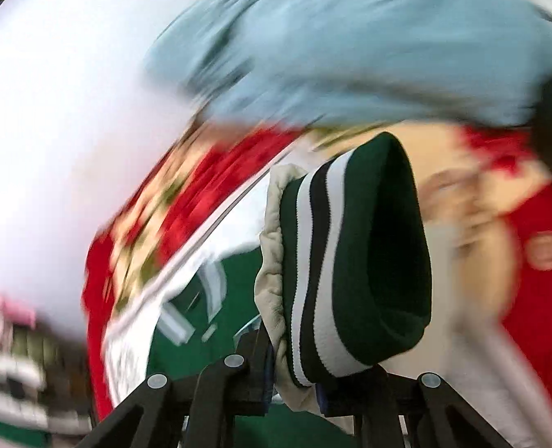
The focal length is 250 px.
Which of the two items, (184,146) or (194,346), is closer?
(194,346)

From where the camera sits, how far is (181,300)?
0.401 m

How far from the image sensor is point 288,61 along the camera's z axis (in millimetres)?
355

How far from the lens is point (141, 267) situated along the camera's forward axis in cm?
54.4

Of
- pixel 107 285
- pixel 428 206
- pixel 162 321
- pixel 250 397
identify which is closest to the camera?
pixel 250 397

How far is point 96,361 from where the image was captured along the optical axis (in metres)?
0.516

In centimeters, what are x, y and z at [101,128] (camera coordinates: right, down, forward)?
(-61.2, -34.6, 67.9)

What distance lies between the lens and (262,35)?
33.9 centimetres

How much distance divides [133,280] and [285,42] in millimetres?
597

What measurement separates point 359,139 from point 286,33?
0.202 metres

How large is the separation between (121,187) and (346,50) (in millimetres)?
913

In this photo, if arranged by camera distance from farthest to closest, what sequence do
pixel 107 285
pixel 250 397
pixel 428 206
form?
pixel 107 285 > pixel 428 206 > pixel 250 397

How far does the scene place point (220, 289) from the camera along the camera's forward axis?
0.361m

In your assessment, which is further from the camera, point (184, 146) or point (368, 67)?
point (184, 146)

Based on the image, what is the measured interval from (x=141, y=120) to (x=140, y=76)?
0.530 feet

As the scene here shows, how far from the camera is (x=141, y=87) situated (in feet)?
2.191

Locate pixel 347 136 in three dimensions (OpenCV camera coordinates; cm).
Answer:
(10.9, -14.0, 36.9)

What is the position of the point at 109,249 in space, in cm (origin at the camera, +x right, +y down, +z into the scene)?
(-57.2, 7.4, 72.6)

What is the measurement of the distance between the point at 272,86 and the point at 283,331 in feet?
1.456

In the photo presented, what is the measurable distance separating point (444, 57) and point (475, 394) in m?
0.349

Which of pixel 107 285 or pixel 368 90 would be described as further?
pixel 107 285

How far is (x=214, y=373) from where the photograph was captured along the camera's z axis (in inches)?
2.65

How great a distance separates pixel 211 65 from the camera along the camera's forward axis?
1.509ft
